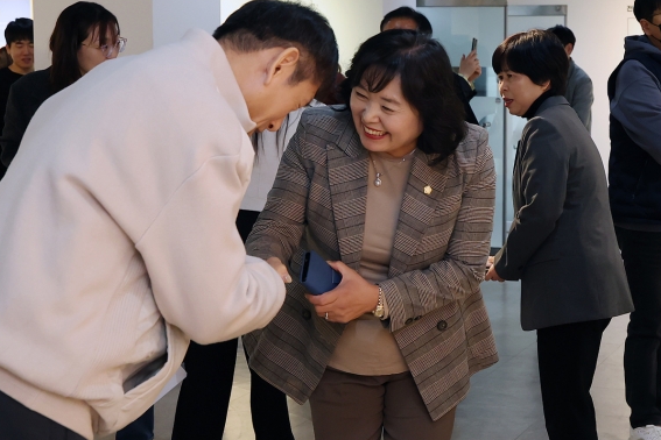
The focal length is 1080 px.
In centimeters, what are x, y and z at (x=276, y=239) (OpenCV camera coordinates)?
(-13, 5, 263)

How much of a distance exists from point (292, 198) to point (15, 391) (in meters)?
1.08

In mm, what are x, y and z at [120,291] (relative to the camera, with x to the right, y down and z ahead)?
(-336, 115, 1722)

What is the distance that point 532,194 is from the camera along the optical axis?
3.32 metres

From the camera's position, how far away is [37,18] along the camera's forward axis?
16.6ft

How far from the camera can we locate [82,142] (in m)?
1.66

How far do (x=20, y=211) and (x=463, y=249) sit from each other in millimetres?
1247

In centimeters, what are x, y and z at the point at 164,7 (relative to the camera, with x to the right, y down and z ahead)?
(-76, -98, 494)

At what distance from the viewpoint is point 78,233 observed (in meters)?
1.65

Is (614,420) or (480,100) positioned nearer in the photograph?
(614,420)

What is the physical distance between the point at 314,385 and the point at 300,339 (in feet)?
0.42

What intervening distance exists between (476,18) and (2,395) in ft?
24.5

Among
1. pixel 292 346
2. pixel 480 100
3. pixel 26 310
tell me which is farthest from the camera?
pixel 480 100

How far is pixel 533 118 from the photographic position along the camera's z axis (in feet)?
11.2

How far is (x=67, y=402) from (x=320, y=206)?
1.02 meters

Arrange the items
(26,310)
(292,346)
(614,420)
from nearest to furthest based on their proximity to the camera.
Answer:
1. (26,310)
2. (292,346)
3. (614,420)

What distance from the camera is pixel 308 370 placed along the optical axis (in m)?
2.60

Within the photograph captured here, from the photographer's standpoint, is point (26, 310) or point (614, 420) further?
point (614, 420)

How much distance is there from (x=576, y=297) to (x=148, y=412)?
1833 millimetres

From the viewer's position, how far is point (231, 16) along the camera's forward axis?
2071mm

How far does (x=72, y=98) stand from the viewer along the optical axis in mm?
1760

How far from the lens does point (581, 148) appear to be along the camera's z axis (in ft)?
11.0

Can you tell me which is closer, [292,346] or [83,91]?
[83,91]
